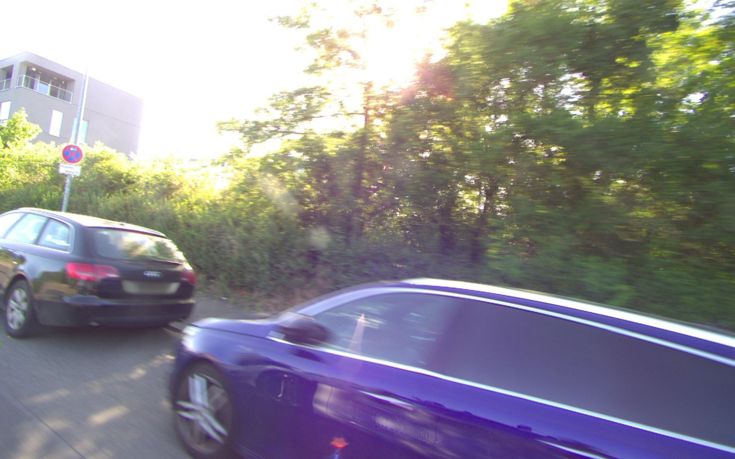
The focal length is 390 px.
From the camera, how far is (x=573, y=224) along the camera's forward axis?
21.1ft

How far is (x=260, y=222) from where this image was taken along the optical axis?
8.49 meters

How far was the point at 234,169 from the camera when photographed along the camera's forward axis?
8.52 m

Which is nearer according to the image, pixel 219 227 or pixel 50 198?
pixel 219 227

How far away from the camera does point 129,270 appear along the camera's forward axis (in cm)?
449

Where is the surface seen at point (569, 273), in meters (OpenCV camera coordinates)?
(2.67, 0.56, 5.15)

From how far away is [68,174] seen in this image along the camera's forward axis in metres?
12.2

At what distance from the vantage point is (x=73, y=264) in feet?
13.8

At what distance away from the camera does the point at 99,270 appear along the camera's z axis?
430 cm

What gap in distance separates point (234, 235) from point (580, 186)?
6.52 metres

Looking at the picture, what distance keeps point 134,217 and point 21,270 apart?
644 centimetres

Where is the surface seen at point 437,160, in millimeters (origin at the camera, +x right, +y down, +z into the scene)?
(1086, -1032, 6101)

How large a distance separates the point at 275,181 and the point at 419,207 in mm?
3313

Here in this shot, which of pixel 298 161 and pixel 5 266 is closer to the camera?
pixel 5 266

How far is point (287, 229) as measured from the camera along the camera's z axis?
26.0 ft

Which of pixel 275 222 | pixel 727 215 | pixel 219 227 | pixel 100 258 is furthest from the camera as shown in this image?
pixel 219 227

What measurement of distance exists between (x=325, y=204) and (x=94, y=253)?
5124 mm

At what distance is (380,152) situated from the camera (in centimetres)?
674

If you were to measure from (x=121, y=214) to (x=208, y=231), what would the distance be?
3625 millimetres

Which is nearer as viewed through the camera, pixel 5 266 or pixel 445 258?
pixel 5 266

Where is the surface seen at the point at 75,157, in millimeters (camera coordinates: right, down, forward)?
(-9233, -2198, 12303)

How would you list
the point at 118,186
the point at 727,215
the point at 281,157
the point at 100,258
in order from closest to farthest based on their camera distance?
1. the point at 100,258
2. the point at 727,215
3. the point at 281,157
4. the point at 118,186

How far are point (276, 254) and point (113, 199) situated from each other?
6.56m
